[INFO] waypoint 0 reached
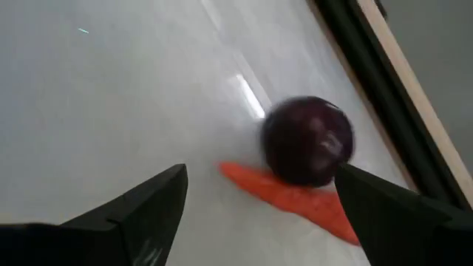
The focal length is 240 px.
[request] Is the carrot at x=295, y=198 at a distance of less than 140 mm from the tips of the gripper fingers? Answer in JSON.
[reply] {"value": true}
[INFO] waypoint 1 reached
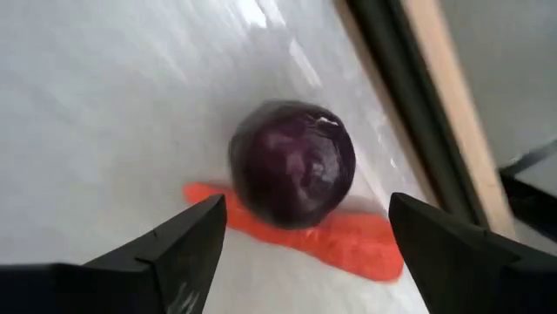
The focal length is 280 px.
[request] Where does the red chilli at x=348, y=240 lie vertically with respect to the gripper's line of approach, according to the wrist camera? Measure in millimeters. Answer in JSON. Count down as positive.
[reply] {"down_mm": 51}
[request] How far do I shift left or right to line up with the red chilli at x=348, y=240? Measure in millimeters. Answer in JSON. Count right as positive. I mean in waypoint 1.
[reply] {"right_mm": 30}
